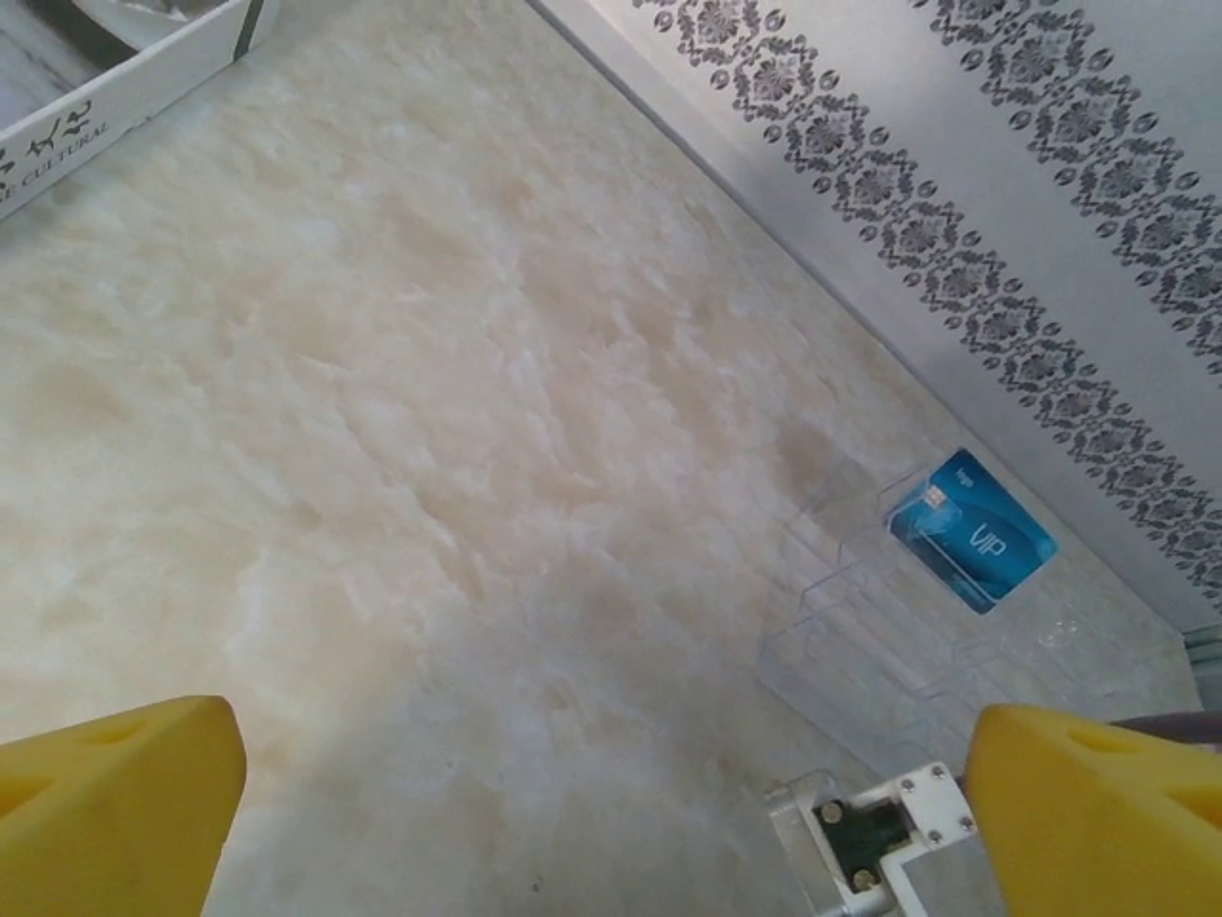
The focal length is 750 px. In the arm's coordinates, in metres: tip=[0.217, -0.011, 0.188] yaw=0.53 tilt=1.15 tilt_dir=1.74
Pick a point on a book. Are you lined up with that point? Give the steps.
Book: pixel (115, 94)
Going straight down, the gripper lands at: (215, 849)
Error right in the picture ≈ -0.104 m
Error up in the picture ≈ 0.229 m
Picture right, in the arm's axes = (cos(yaw), sin(yaw)) = (cos(0.53), sin(0.53)) = (0.863, 0.506)
Picture up, in the arm's axes = (-sin(yaw), cos(yaw)) = (-0.506, 0.863)
Move = error right * picture right + error up * picture up = -0.104 * (0.863, 0.506) + 0.229 * (-0.506, 0.863) = (-0.206, 0.145) m
New position = tip + move = (0.217, -0.011) + (-0.206, 0.145) = (0.011, 0.134) m
Distance to move = sqrt((-0.206)^2 + 0.145^2) = 0.252 m
Lined up (within 0.02 m)? 0.252 >= 0.02, so no
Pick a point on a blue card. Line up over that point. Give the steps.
Blue card: pixel (972, 545)
Going straight down, the gripper lands at: (215, 849)
Error right in the picture ≈ 0.312 m
Error up in the picture ≈ 0.156 m
Picture right, in the arm's axes = (cos(yaw), sin(yaw)) = (cos(0.53), sin(0.53)) = (0.863, 0.506)
Picture up, in the arm's axes = (-sin(yaw), cos(yaw)) = (-0.506, 0.863)
Move = error right * picture right + error up * picture up = 0.312 * (0.863, 0.506) + 0.156 * (-0.506, 0.863) = (0.190, 0.292) m
New position = tip + move = (0.217, -0.011) + (0.190, 0.292) = (0.407, 0.281) m
Distance to move = sqrt(0.190^2 + 0.292^2) = 0.348 m
Lined up to begin with (within 0.02 m)? 0.348 >= 0.02, so no
